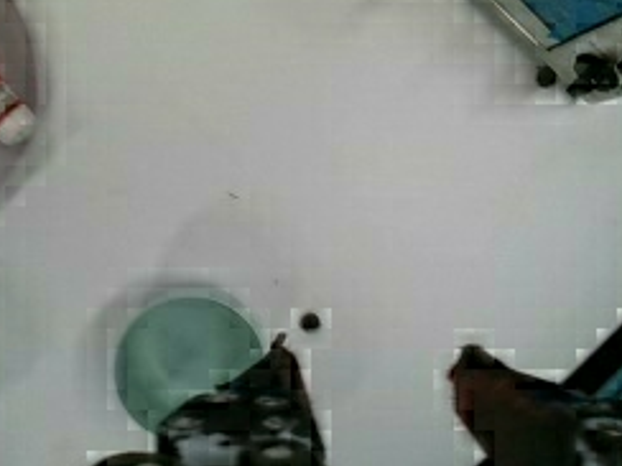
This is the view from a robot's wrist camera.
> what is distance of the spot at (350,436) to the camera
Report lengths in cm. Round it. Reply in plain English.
The distance between the lens and the spot at (350,436) is 47cm.
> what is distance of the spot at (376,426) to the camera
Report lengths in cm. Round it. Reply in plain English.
The estimated depth of the spot at (376,426) from the camera is 47cm.
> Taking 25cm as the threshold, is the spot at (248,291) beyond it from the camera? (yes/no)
yes
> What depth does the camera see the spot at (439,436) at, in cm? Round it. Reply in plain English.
The distance from the camera to the spot at (439,436) is 47cm.
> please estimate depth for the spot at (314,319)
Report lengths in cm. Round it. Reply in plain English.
The estimated depth of the spot at (314,319) from the camera is 47cm.
